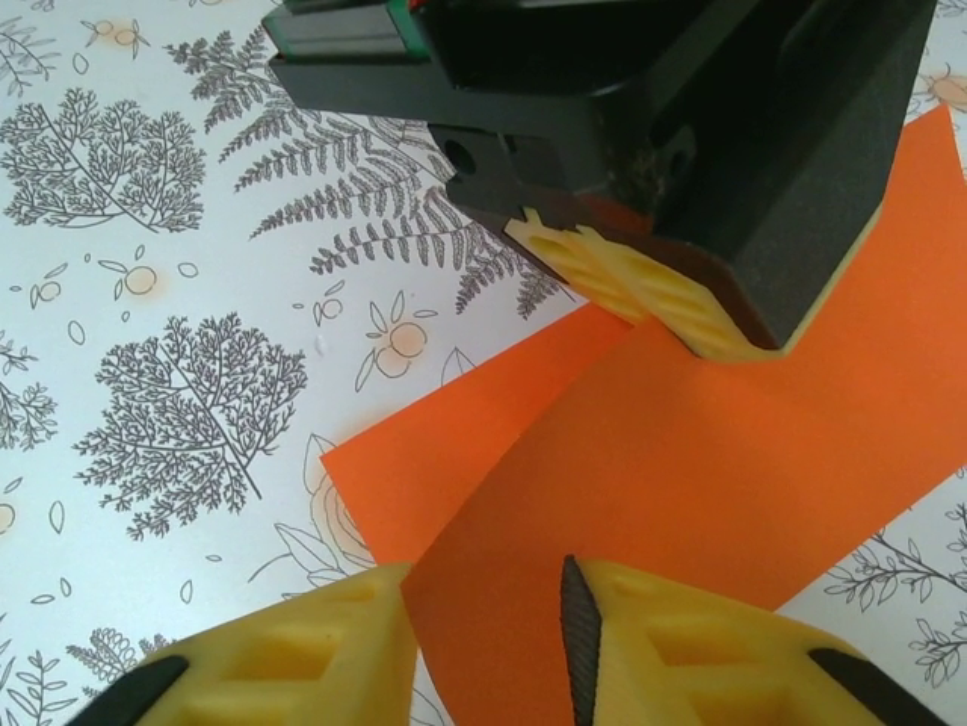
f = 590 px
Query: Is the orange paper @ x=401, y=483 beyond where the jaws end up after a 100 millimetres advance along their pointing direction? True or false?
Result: false
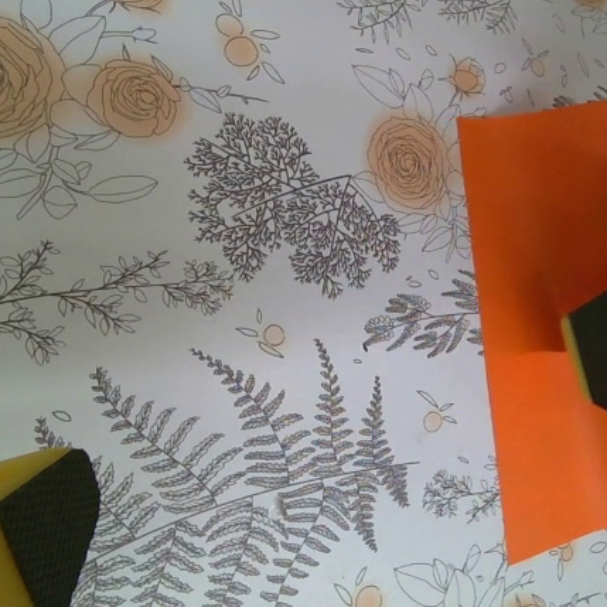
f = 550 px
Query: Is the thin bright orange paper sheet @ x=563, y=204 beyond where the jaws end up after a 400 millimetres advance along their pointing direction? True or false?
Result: false
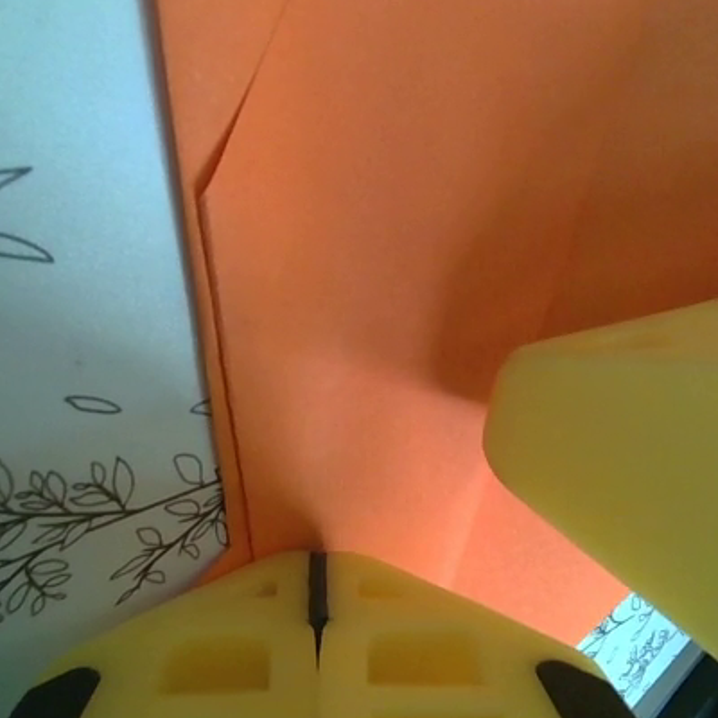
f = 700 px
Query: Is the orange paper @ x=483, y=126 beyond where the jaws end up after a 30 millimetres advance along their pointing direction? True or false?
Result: false
